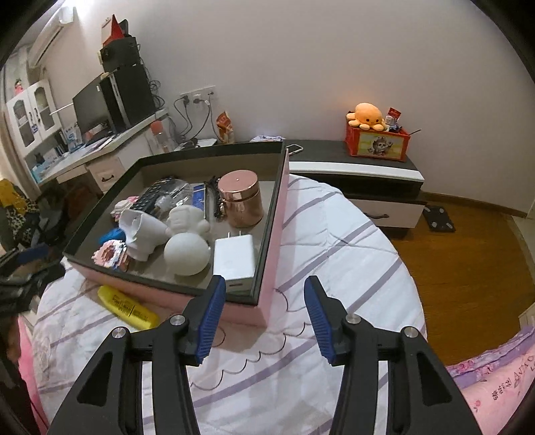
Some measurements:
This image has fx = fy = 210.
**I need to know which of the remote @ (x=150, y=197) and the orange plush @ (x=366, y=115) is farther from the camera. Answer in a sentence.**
Measured from the camera, the farther of the remote @ (x=150, y=197) and the orange plush @ (x=366, y=115) is the orange plush.

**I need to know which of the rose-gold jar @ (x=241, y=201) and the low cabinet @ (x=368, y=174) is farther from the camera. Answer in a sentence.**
Measured from the camera, the farther of the rose-gold jar @ (x=241, y=201) and the low cabinet @ (x=368, y=174) is the low cabinet.

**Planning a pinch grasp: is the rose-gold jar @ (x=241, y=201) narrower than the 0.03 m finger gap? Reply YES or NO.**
NO

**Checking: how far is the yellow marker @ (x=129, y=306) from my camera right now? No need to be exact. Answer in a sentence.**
From where the picture was taken, the yellow marker @ (x=129, y=306) is about 17 cm away.

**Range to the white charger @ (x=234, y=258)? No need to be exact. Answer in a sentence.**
The white charger @ (x=234, y=258) has a depth from the camera of 19 cm.

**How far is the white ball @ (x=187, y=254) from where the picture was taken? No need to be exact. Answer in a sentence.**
Measured from the camera, the white ball @ (x=187, y=254) is 18 cm away.

